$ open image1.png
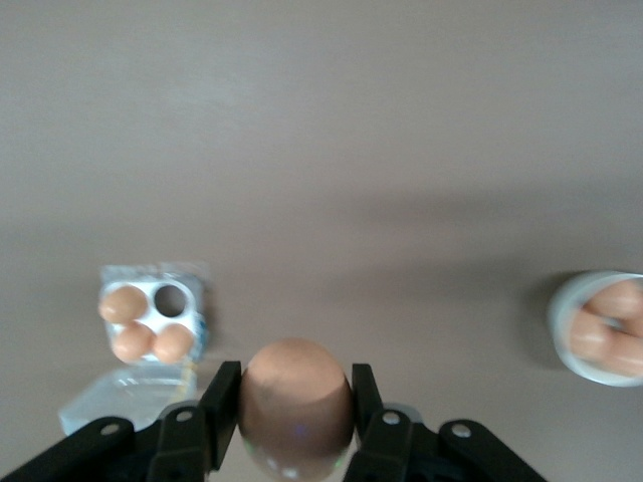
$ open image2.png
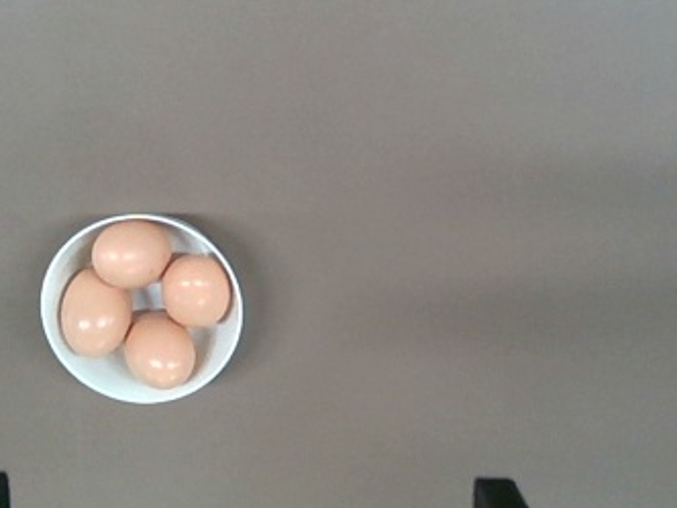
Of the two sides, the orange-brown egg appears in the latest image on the left.
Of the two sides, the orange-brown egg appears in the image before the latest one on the left.
